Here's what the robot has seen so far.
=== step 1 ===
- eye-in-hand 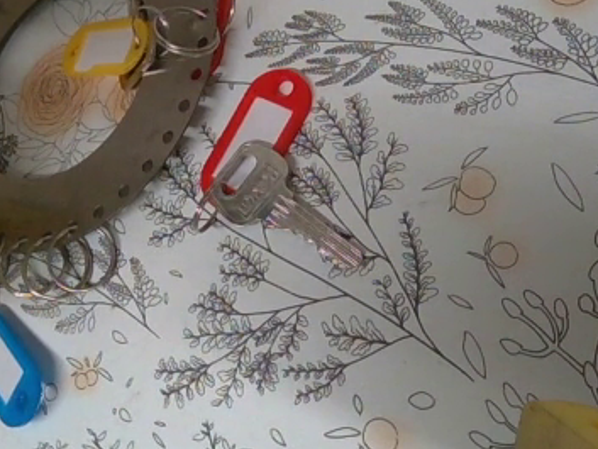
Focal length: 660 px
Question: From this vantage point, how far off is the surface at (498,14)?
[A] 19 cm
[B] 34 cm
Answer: A

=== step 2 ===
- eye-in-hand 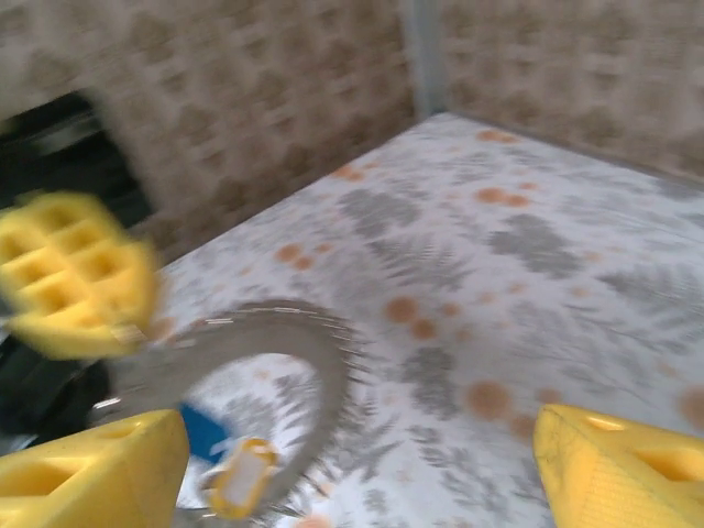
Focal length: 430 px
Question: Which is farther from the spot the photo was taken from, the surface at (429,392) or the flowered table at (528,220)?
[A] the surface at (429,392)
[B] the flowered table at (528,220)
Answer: B

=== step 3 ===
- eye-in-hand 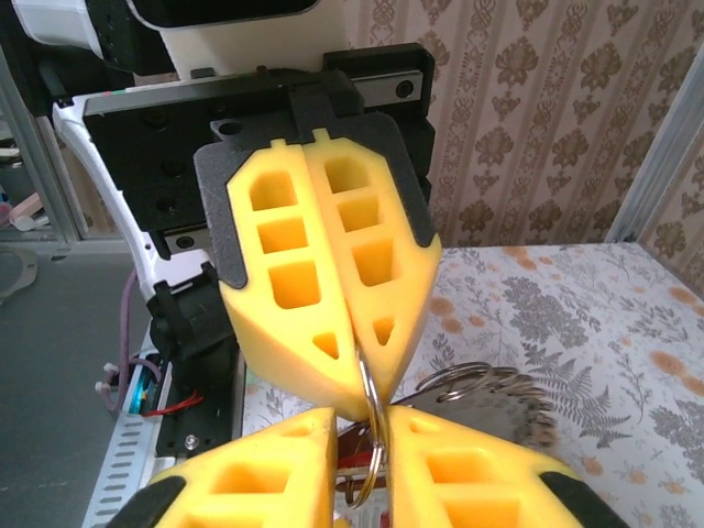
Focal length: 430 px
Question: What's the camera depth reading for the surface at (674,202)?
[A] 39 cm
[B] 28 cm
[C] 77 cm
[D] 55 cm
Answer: C

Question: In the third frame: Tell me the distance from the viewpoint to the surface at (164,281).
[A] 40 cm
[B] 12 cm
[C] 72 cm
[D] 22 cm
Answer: A

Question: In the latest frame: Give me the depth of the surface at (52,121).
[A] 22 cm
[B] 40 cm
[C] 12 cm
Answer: B

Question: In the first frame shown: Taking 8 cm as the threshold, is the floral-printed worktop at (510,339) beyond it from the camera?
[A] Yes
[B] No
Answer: A

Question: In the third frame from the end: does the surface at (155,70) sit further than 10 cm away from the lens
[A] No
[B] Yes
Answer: B

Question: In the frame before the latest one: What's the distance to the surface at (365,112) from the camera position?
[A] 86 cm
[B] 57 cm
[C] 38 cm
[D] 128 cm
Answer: A

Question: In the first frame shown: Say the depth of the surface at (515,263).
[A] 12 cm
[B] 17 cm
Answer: B

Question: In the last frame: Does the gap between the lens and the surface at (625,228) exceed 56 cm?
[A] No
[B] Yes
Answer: B

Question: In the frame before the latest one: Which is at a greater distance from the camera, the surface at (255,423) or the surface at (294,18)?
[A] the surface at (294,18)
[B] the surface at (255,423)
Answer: A

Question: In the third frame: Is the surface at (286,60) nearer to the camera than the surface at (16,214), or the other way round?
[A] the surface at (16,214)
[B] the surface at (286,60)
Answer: B

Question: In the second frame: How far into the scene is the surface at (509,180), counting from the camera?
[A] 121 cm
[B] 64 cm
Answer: B

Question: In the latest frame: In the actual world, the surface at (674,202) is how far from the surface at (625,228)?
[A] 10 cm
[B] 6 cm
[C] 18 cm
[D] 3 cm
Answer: A

